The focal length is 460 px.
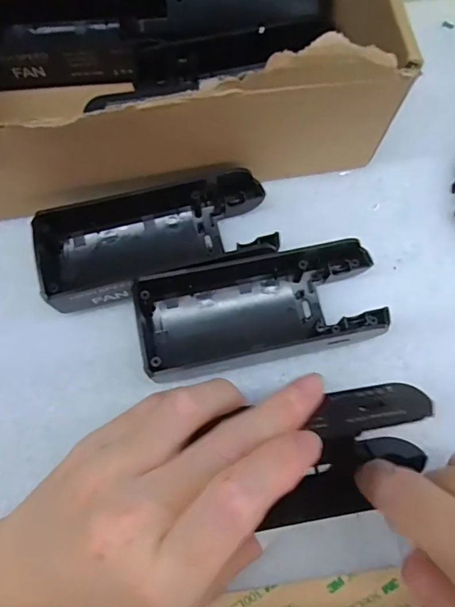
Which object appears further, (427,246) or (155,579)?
(427,246)

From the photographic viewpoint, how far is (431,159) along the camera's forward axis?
0.811ft

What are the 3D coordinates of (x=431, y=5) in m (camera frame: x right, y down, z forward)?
(0.125, -0.183, 0.280)

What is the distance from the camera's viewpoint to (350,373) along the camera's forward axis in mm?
214

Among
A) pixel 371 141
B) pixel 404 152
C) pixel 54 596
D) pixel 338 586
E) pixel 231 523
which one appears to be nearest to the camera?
pixel 231 523

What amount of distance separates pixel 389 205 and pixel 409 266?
35 mm

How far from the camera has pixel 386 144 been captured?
251mm

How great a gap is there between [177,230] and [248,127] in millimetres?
64

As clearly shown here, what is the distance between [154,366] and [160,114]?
10.0 cm

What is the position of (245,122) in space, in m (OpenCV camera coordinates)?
(0.007, -0.075, 0.190)

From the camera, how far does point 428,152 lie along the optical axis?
9.80 inches

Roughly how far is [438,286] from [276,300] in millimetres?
81

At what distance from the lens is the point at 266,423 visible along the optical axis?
15.1 centimetres

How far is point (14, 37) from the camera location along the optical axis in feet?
0.848

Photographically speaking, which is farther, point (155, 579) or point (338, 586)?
point (338, 586)

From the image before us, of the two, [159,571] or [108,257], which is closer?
[159,571]

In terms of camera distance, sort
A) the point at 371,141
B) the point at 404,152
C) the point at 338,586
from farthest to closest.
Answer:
the point at 404,152
the point at 371,141
the point at 338,586

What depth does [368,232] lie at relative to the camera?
0.770ft

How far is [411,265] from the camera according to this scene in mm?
229

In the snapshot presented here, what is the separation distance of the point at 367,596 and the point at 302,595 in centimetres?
2.7

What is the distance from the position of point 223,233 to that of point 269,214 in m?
0.026

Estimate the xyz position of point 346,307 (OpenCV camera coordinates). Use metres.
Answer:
(0.058, 0.002, 0.222)

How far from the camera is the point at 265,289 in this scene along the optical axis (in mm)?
221
